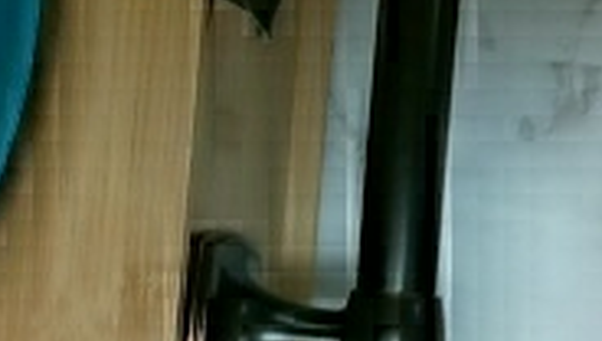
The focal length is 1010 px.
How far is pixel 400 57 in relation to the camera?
0.264 m

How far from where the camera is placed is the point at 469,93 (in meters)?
0.348

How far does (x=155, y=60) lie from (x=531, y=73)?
0.509 ft

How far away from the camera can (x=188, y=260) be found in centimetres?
23.4

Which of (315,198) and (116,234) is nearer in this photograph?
(116,234)

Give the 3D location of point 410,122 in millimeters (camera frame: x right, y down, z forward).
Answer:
(28, -12, 262)

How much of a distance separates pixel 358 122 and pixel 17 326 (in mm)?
155

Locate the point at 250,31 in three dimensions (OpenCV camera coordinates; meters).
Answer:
(-0.014, -0.039, 0.289)

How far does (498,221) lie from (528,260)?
1.7 cm

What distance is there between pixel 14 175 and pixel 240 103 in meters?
0.070

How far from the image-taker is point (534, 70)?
0.343 m

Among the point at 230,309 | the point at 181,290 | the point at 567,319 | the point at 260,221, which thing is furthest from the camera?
the point at 567,319

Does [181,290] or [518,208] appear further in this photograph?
[518,208]

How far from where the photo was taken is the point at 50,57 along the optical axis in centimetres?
24.3

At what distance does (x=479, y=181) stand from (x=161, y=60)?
146mm

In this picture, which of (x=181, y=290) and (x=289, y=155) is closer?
(x=181, y=290)

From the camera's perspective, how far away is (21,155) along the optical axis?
242mm

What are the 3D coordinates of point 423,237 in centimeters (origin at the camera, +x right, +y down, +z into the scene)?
(3.2, 1.7, 25.8)

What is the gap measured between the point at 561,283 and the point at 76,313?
0.559 ft

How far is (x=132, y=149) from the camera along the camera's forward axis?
23.5 centimetres

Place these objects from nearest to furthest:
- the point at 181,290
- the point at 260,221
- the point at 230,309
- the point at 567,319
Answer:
1. the point at 181,290
2. the point at 230,309
3. the point at 260,221
4. the point at 567,319

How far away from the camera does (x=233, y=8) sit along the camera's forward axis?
0.890ft

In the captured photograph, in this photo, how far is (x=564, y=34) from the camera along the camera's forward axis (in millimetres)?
342
